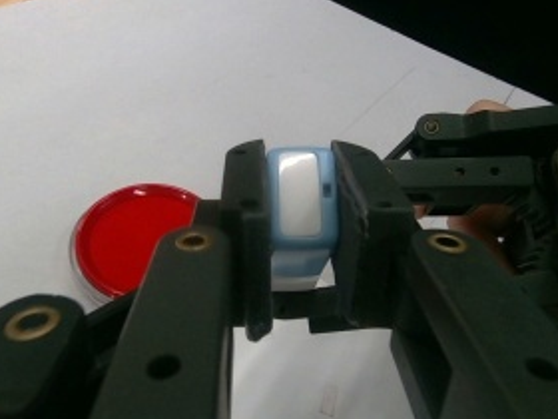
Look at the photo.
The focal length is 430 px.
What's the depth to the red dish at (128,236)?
22.0 centimeters.
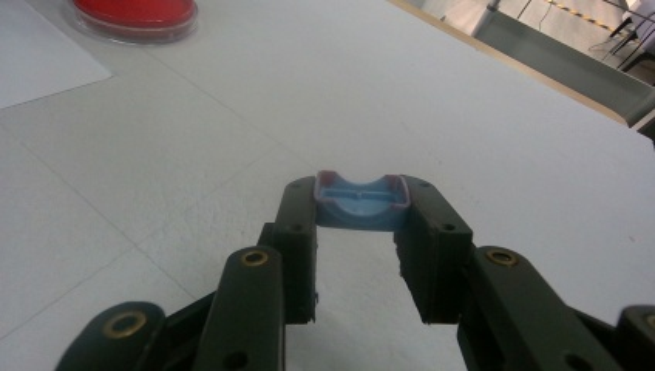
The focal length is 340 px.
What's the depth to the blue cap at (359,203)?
8.9 centimeters.
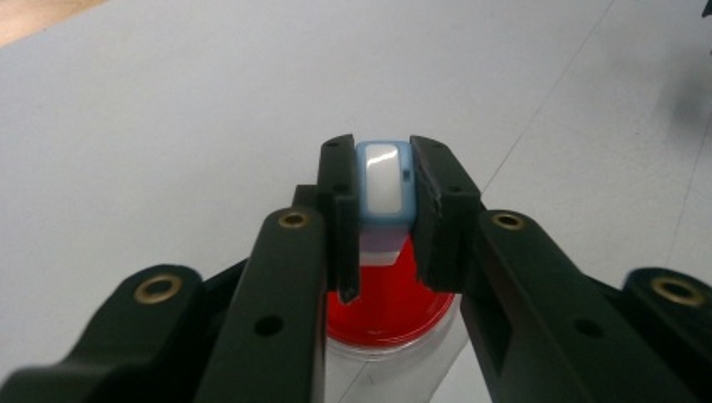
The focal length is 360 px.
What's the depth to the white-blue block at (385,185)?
10.2 centimeters.
